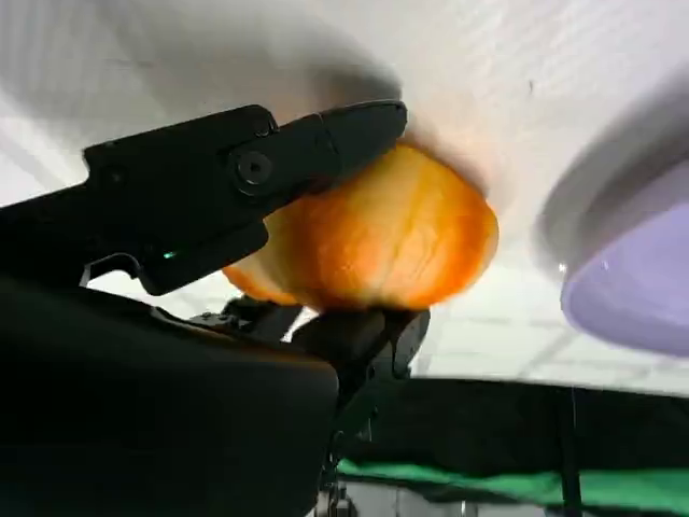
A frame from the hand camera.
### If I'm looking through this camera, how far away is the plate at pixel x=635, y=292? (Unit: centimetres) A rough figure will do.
About 19 cm.

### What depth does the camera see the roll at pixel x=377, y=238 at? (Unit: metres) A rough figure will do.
That's 0.11 m.

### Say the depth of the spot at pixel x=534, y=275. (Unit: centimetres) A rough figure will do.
The camera is 21 cm from the spot at pixel x=534, y=275.

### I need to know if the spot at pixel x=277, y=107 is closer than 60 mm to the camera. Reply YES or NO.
NO.

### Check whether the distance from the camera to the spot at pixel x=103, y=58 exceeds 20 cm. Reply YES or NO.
NO.

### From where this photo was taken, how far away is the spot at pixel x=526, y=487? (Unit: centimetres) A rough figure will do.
Roughly 68 cm.

